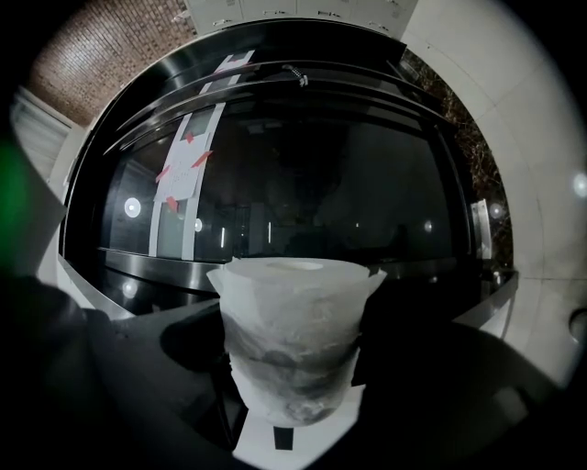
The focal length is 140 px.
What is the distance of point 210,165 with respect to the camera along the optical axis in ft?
1.381

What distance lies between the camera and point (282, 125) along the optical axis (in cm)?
43.1

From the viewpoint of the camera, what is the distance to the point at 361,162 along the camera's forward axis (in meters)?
0.400

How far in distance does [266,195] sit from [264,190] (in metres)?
0.017

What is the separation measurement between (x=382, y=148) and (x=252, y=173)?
472 mm

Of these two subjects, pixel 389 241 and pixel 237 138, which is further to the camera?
pixel 237 138

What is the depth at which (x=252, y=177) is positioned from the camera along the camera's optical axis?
406 mm

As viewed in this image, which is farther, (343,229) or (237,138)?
(237,138)

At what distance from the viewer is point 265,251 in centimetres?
37.5

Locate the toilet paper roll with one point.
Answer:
(293, 335)

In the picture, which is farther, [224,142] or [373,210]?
[224,142]

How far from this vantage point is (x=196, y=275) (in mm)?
368

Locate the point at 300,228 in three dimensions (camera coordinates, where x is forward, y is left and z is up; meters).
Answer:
(0.381, -0.016, 0.017)

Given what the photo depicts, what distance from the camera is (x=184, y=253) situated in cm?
38.6

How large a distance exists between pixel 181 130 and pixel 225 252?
645 mm

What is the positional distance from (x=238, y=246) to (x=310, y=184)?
278mm

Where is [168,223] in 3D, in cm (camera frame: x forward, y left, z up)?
(40.2, 46.1, 3.9)

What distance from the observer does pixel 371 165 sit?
39.8cm
